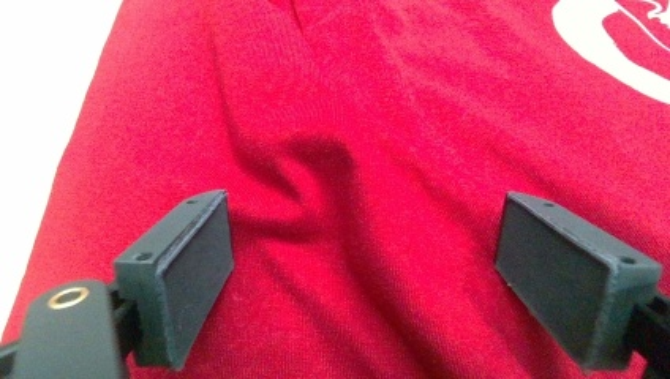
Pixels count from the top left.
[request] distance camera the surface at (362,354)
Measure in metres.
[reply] 0.095m
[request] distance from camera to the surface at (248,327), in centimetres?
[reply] 9.7cm
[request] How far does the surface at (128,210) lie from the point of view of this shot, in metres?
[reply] 0.116m
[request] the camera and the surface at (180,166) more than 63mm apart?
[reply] Yes
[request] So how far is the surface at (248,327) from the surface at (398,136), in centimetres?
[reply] 9.1cm
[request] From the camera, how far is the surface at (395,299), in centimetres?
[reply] 9.9cm
